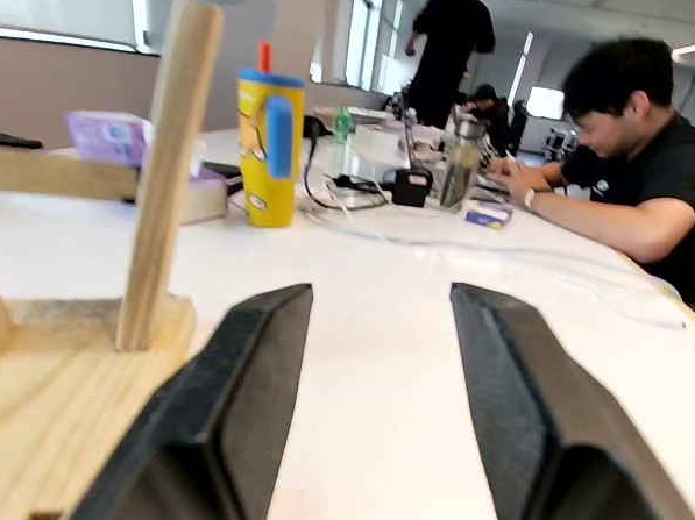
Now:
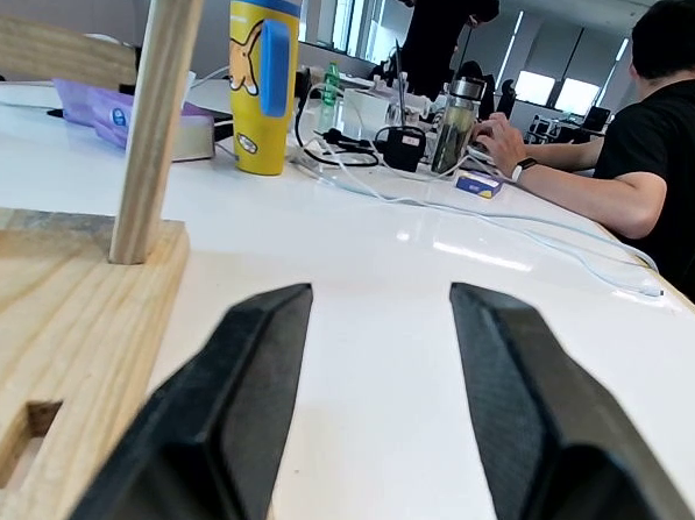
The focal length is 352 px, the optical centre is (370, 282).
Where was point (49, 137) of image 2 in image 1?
[76, 209]
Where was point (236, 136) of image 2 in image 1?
[247, 196]
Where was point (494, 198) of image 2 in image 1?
[504, 229]
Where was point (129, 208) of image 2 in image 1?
[134, 302]
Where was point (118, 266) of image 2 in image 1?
[124, 355]
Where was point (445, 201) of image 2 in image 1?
[454, 238]
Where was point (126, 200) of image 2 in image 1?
[130, 294]
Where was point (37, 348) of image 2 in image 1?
[43, 454]
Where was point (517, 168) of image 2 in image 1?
[529, 192]
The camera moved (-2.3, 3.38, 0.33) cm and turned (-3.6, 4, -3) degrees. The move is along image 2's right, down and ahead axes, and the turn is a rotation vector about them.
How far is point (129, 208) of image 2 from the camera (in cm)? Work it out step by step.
Same point in image 1: (134, 302)
Lens distortion: small
With the camera's turn undone = (134, 302) rotated by (3.6, -4, 3) degrees = (97, 267)
Parallax in y = 267 − 208 = 59 px
Pixels from centre = 267 − 282 = -15 px
Depth = (focal length × move down − pixels from centre × move ahead) / parallax = (352 × 3.38 − (-15) × 0.33) / 59 = (1189.76 − (-4.95)) / 59 = 1194.71 / 59 = 20.2 cm
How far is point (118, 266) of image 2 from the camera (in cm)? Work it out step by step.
Same point in image 1: (124, 355)
Lens distortion: small
With the camera's turn undone = (124, 355) rotated by (3.6, -4, 3) degrees = (85, 321)
Parallax in y = 321 − 266 = 55 px
Pixels from centre = 321 − 282 = 39 px
Depth = (focal length × move down − pixels from centre × move ahead) / parallax = (352 × 3.38 − 39 × 0.33) / 55 = (1189.76 − 12.87) / 55 = 1176.89 / 55 = 21.4 cm
